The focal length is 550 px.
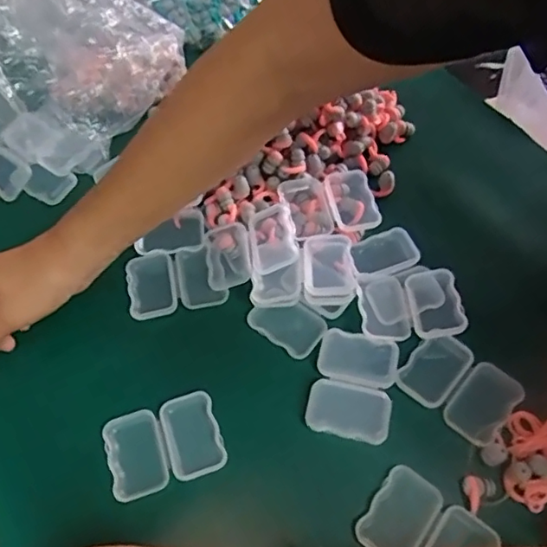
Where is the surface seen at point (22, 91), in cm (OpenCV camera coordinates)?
(-20.9, -15.2, 46.2)

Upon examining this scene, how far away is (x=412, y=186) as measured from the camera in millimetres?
522

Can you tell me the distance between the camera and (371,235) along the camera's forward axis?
458 mm

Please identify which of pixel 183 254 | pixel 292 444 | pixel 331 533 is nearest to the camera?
pixel 331 533

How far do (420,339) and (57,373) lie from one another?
279mm

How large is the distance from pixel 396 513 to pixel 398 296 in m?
0.155

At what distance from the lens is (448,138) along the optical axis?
0.515 metres

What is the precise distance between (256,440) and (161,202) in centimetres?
19.0

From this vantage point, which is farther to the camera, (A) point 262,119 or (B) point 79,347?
(B) point 79,347

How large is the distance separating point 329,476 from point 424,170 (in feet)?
0.957

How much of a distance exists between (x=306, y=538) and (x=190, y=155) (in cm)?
27.0

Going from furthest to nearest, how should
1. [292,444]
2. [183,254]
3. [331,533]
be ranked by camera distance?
1. [183,254]
2. [292,444]
3. [331,533]

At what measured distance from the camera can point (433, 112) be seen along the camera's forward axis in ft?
1.693

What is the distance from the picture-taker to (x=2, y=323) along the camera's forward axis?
1.257 ft

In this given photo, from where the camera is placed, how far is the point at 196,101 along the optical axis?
1.191 feet

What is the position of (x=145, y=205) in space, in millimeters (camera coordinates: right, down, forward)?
(-92, -49, 399)

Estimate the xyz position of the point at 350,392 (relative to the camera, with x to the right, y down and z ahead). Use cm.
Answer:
(5.4, 8.3, 38.7)

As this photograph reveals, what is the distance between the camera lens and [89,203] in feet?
1.295

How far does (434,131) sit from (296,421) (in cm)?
29.6

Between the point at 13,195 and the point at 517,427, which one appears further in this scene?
the point at 13,195

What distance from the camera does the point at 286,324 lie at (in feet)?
1.482

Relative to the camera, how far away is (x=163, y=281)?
467mm

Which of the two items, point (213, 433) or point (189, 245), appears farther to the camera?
point (189, 245)
